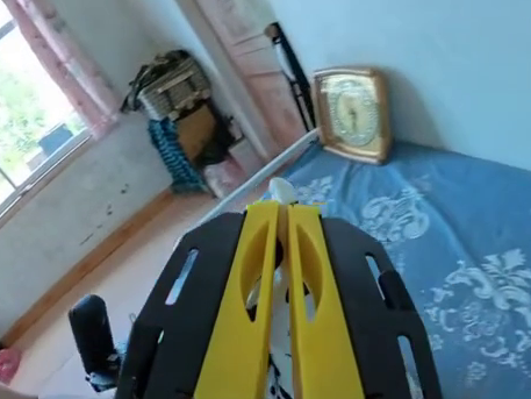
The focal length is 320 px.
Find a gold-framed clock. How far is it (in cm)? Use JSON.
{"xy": [351, 101], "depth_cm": 126.8}
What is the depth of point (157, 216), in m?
3.484
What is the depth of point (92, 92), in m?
2.837
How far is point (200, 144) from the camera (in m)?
2.899
